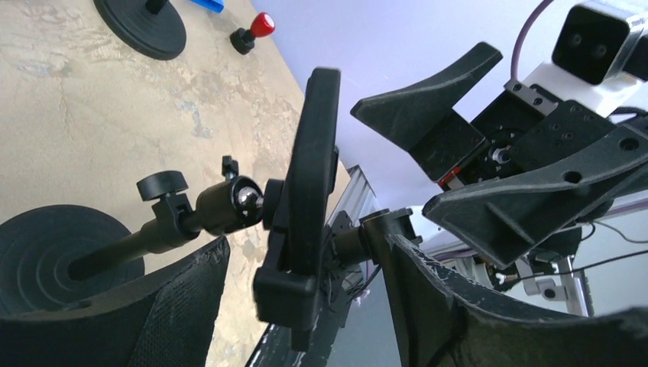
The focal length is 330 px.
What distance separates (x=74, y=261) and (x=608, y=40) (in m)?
0.390

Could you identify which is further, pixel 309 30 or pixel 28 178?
pixel 309 30

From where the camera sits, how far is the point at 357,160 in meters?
0.839

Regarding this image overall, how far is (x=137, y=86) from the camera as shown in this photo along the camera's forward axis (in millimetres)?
374

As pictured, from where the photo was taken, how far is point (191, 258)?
10.9 centimetres

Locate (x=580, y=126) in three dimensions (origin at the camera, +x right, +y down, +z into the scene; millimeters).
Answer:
(154, -37, 199)

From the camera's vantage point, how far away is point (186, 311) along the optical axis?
0.309 feet

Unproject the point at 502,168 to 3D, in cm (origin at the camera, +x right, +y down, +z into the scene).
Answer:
(12.5, -1.3, 23.5)

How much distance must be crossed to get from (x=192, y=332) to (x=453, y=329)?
7.5cm

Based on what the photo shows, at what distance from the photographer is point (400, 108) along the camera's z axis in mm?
235

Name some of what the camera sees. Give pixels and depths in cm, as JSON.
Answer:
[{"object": "phone", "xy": [312, 153], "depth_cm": 9.8}]

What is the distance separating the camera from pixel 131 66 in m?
0.377

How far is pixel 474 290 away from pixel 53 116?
35.8 cm

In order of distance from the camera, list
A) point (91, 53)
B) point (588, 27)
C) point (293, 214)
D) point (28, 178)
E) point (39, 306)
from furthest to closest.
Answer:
point (91, 53)
point (28, 178)
point (39, 306)
point (588, 27)
point (293, 214)

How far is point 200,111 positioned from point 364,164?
47.4 centimetres

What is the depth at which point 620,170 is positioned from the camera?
166 millimetres

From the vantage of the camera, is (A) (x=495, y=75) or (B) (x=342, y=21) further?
(B) (x=342, y=21)

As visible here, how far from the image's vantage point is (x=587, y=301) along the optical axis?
603 millimetres
